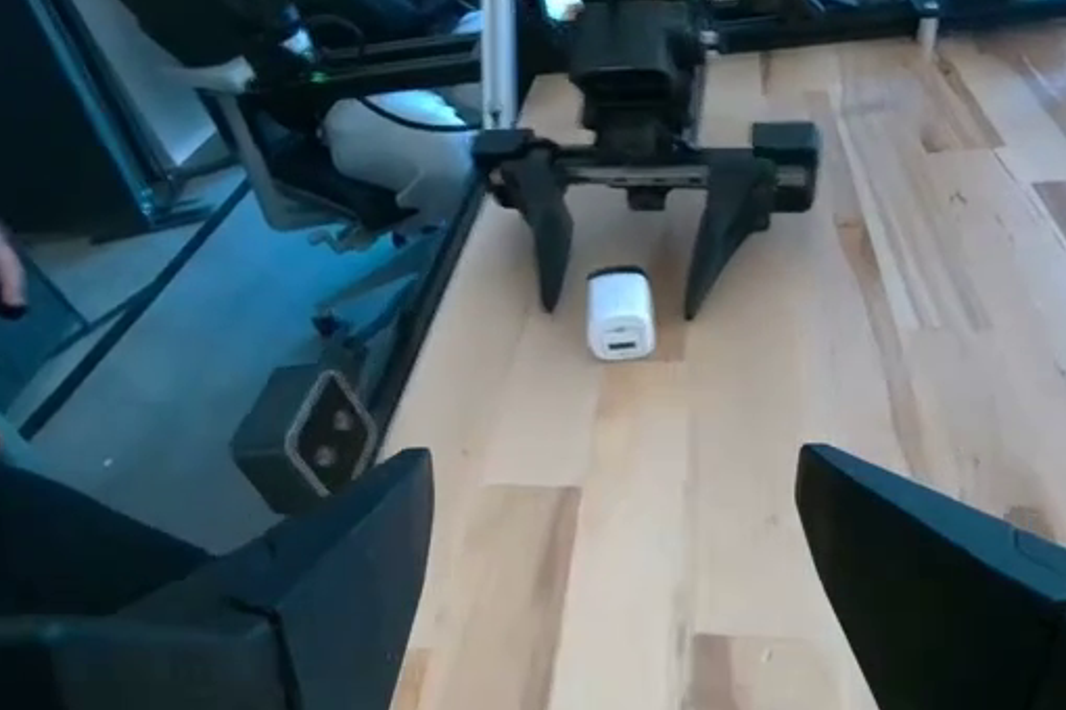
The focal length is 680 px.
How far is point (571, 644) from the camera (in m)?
0.227
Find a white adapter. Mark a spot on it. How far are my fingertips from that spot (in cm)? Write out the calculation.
Where the fingertips would meet: at (631, 470), depth ≈ 10.9 cm
White adapter: at (619, 316), depth ≈ 30.1 cm
Forward = object depth - fingertip depth = 30.1 - 10.9 = 19.2 cm
Right of the fingertips ≈ 1.3 cm
Down from the fingertips ≈ -3.6 cm
Straight-line distance = sqrt(forward^2 + right^2 + down^2) = sqrt(19.2^2 + 1.3^2 + (-3.6)^2) = 19.6 cm
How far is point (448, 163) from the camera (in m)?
1.114
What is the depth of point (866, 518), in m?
0.086
